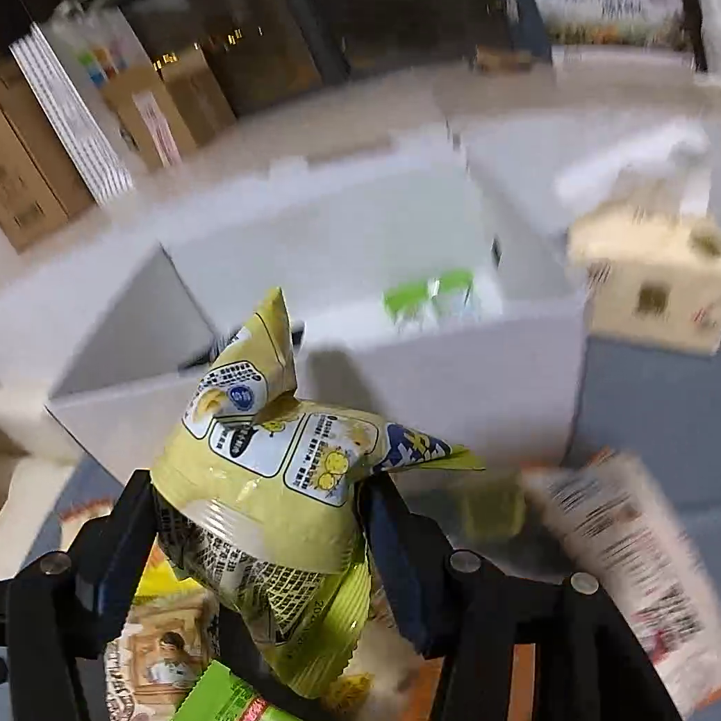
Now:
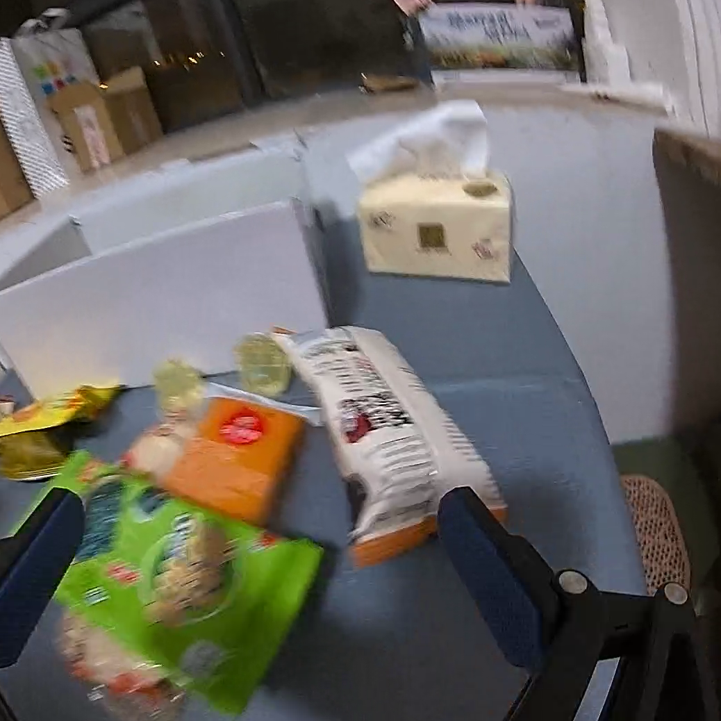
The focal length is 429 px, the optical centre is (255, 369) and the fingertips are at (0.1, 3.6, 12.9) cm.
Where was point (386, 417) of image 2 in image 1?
[679, 626]
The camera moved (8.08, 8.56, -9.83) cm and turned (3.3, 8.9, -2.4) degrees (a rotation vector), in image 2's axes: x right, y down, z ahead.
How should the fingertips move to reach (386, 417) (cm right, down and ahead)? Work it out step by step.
Match in image 1: (679, 626)
Lens distortion: too large to triangulate
Estimated depth ≈ 18.9 cm
Right of the camera ≈ 6.0 cm
Down from the camera ≈ 2.2 cm
Offset = (right, down, depth) - fingertips = (6.0, 2.2, 18.9) - (0.1, 3.6, 12.9) = (5.9, -1.4, 6.0) cm
Would the fingertips close on that exact spot? no
